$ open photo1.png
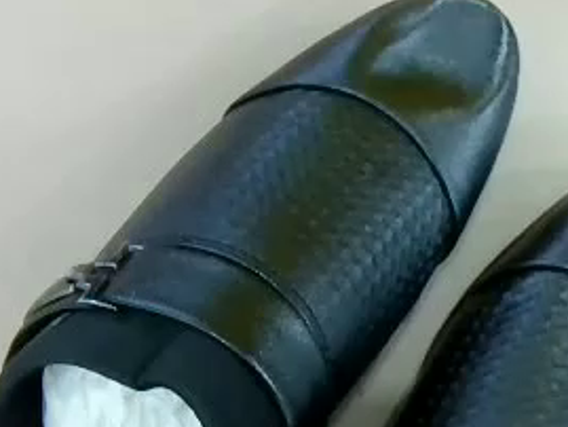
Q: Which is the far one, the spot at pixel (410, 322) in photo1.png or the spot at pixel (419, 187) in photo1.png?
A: The spot at pixel (410, 322) in photo1.png lies farther out.
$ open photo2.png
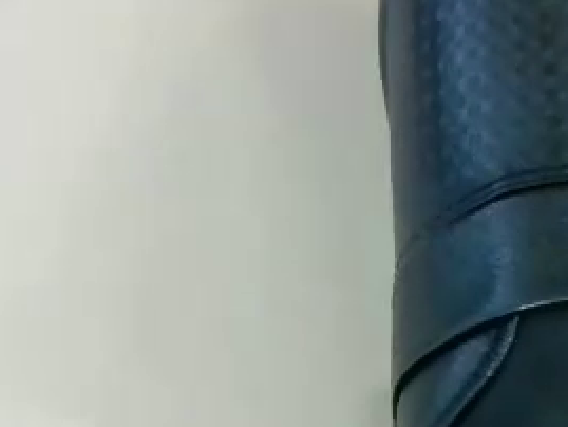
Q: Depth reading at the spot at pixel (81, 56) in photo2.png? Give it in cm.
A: Estimated at 30.6 cm.
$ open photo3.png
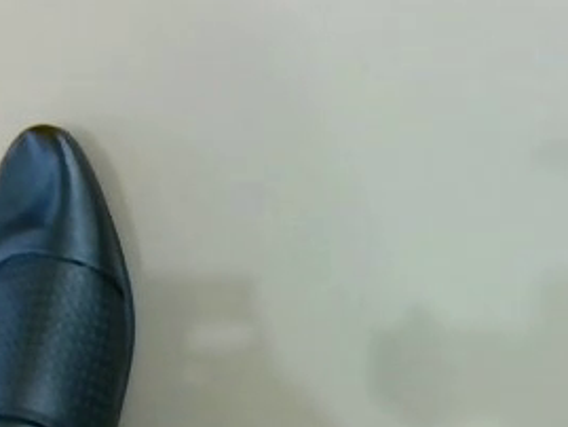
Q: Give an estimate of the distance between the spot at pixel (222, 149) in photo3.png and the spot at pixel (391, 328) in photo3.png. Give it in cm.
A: 11.5 cm or so.
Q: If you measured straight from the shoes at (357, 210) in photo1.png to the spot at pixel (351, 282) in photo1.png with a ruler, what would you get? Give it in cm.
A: Somewhere around 2.1 cm.
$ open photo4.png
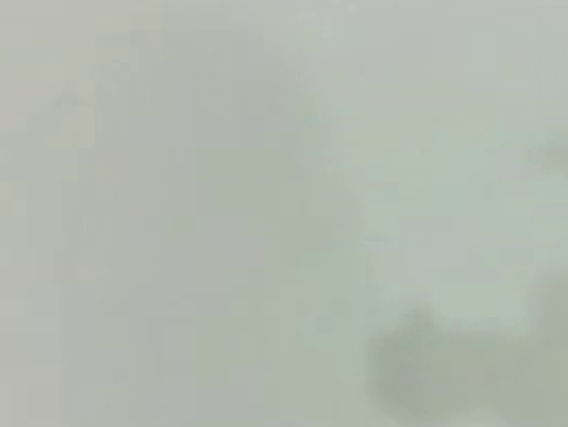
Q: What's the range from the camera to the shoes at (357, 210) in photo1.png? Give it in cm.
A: It's roughly 20.9 cm from the lens.
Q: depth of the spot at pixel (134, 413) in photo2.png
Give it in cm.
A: It's 30.1 cm away.
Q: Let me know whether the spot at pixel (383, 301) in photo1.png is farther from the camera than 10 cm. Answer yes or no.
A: Yes
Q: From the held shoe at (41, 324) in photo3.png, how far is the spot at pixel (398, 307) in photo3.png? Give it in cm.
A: Best guess: 16.0 cm.
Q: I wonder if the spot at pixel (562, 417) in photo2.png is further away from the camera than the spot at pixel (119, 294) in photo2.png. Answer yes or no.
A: No
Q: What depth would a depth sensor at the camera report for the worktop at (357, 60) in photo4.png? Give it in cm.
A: Close to 34.9 cm.
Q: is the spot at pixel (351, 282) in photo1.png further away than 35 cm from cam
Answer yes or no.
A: No
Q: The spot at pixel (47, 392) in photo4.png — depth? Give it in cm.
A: About 38.2 cm.
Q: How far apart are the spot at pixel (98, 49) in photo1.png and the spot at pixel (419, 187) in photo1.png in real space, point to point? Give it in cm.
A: The distance is about 13.5 cm.
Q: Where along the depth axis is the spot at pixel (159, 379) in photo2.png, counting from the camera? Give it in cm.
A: About 29.7 cm.
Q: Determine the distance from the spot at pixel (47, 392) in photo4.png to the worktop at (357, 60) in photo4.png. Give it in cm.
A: Around 22.9 cm.
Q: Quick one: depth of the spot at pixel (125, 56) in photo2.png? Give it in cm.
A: About 29.9 cm.
